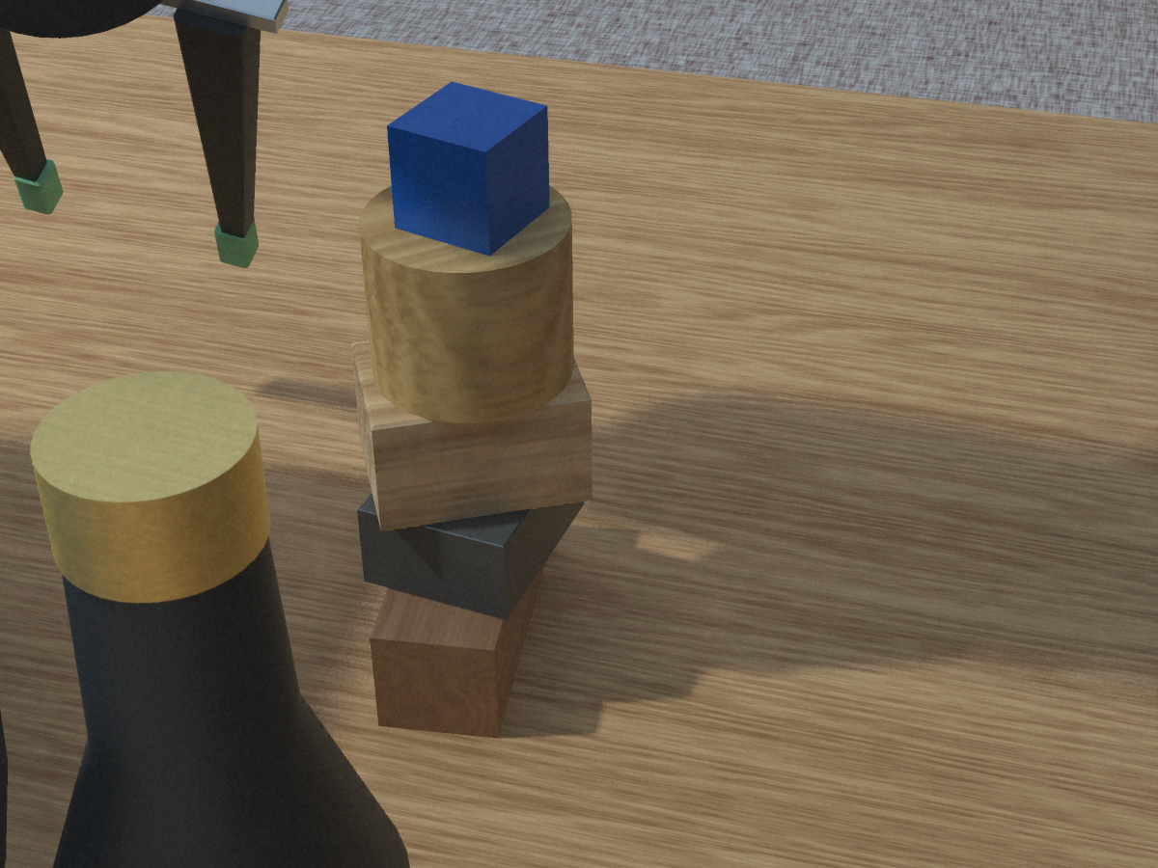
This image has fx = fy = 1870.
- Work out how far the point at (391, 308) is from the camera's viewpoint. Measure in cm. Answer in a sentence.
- The image puts the point at (391, 308) at a depth of 47.4 cm.
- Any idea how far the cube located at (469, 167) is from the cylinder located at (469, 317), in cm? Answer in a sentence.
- In the real scene, the cube located at (469, 167) and the cylinder located at (469, 317) are separated by 3.8 cm, point to point.
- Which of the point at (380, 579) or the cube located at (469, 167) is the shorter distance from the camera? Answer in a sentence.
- In the depth comparison of the point at (380, 579) and the cube located at (469, 167), the closer one is the cube located at (469, 167).
